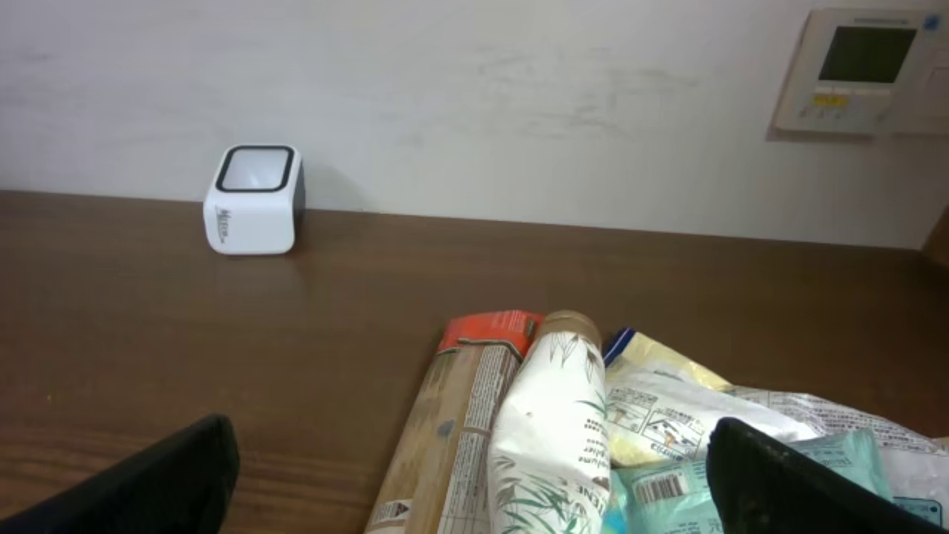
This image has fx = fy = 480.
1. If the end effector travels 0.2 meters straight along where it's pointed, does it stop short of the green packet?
nope
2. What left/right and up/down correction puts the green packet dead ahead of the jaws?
Correction is 0.096 meters to the right and 0.137 meters down.
